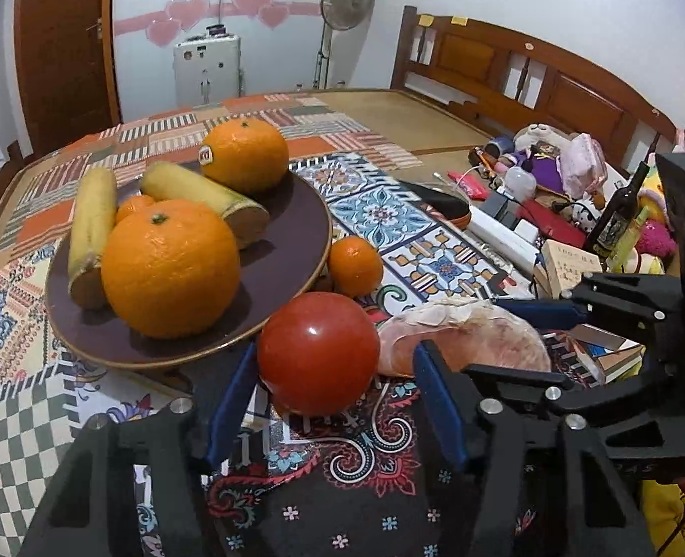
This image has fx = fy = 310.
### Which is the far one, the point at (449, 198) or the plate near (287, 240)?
Given the point at (449, 198) and the plate near (287, 240), the farther one from the lens is the point at (449, 198).

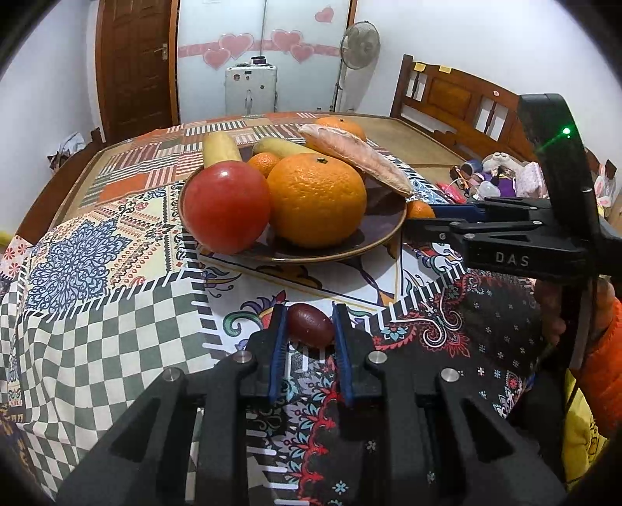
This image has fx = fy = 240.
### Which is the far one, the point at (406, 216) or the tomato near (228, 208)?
Given the point at (406, 216) and the tomato near (228, 208), the farther one from the lens is the point at (406, 216).

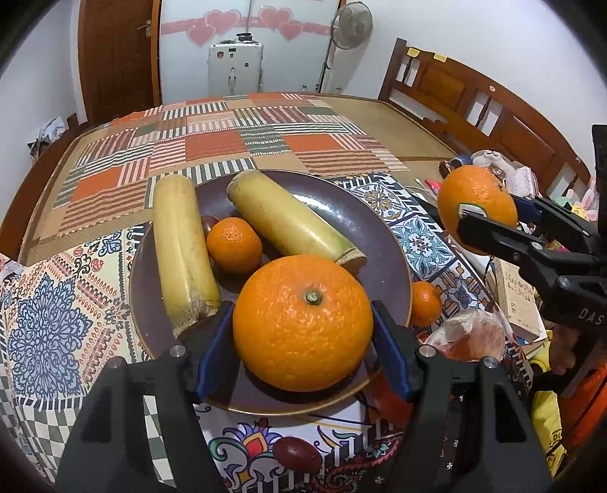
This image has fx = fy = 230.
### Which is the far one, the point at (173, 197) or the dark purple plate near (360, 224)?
Given the point at (173, 197) and the dark purple plate near (360, 224), the farther one from the lens is the dark purple plate near (360, 224).

